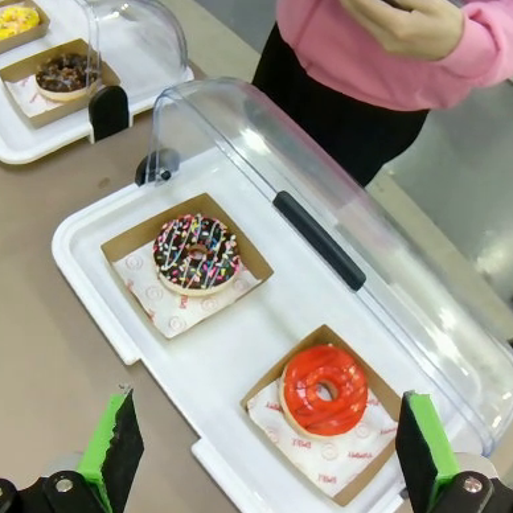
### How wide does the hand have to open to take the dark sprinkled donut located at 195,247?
3.6in.

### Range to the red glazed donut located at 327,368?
18.6in.

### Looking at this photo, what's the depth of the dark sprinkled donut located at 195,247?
19.9in.

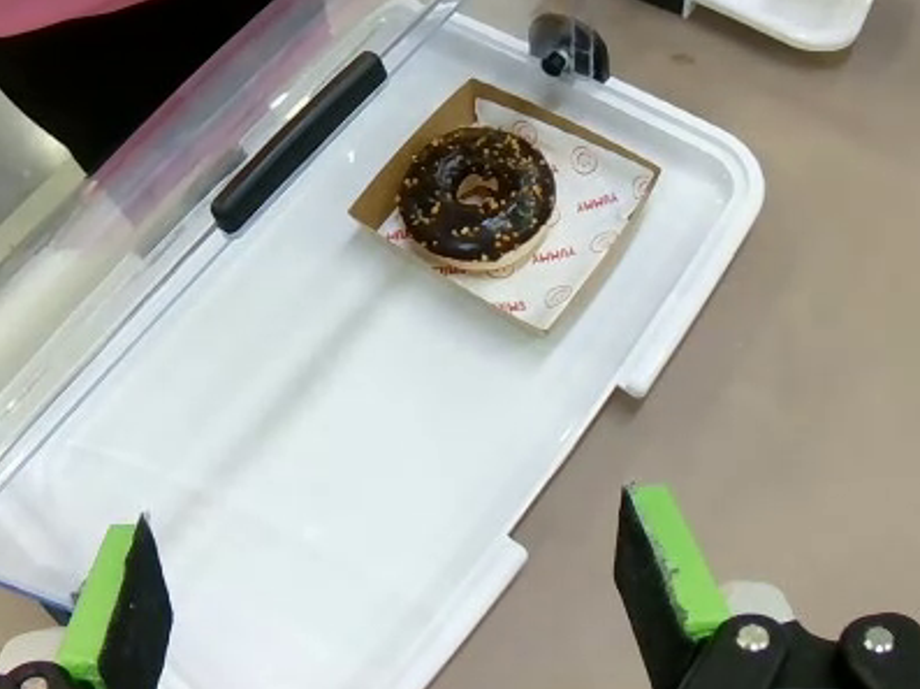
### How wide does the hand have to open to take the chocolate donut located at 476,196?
3.5in.

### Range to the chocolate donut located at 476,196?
19.4in.

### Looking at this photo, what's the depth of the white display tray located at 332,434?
18.1in.

